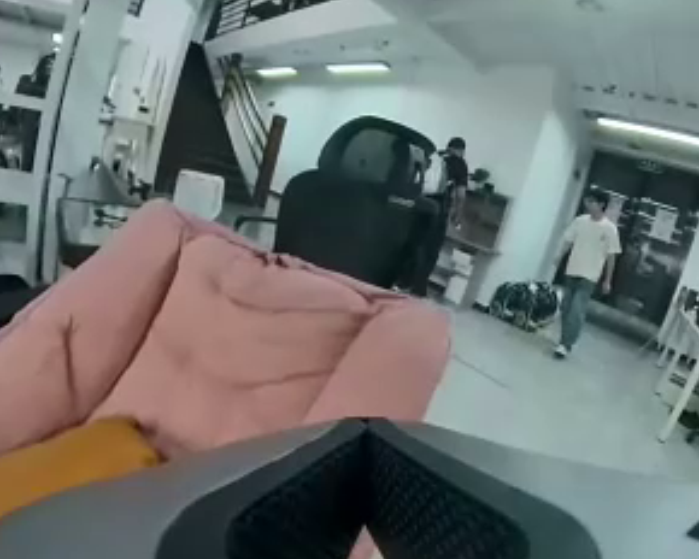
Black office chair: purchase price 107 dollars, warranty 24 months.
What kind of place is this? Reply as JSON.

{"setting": "indoor workspace"}

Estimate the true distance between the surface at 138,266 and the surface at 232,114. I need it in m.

Roughly 6.68 metres in a straight line.

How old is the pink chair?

Can't tell from the photo.

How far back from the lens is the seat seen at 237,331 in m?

Roughly 0.59 metres from the viewpoint.

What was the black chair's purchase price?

107 dollars

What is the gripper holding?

Nothing that can be seen.

